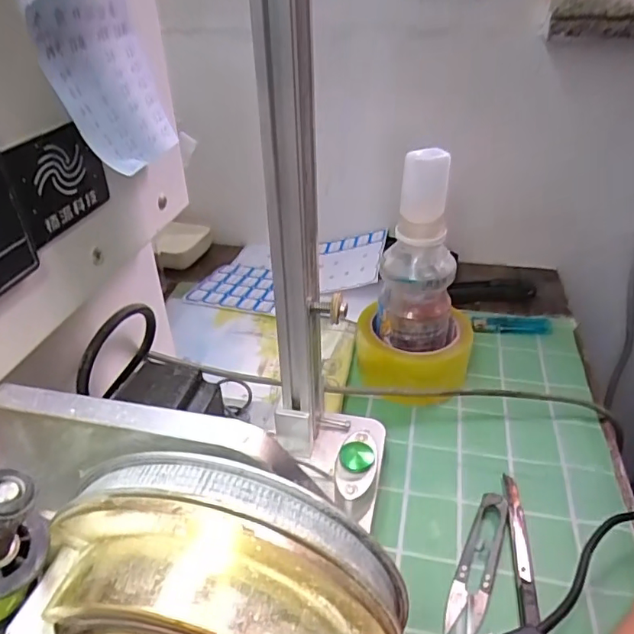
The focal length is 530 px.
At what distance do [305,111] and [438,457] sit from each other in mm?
276

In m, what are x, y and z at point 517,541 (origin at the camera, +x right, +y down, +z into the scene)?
(0.132, 0.148, 0.348)

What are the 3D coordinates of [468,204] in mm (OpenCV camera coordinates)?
(165, -123, 574)

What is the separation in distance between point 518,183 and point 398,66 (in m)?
0.175

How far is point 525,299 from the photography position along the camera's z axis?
570 millimetres

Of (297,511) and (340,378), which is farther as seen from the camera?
(340,378)

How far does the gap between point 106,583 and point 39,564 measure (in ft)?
0.081

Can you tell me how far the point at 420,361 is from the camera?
44.1cm

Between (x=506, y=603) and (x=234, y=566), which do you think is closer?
(x=234, y=566)

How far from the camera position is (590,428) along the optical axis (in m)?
0.430

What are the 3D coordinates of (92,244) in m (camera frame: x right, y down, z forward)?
(-0.109, -0.035, 0.256)

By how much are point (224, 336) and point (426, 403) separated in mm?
212

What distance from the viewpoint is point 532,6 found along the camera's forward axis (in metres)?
0.478

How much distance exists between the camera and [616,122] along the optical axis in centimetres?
51.1

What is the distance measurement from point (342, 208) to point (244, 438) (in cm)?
62.3

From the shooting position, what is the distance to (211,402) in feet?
1.038

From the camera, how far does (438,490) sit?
387 millimetres

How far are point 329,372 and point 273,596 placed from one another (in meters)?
0.344

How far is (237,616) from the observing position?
133 millimetres

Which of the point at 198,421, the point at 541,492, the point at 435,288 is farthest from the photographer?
the point at 435,288

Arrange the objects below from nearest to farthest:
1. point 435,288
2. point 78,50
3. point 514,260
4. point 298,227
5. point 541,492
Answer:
point 78,50, point 298,227, point 541,492, point 435,288, point 514,260

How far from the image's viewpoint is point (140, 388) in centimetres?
31.0

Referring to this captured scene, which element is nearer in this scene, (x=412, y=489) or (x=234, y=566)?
(x=234, y=566)
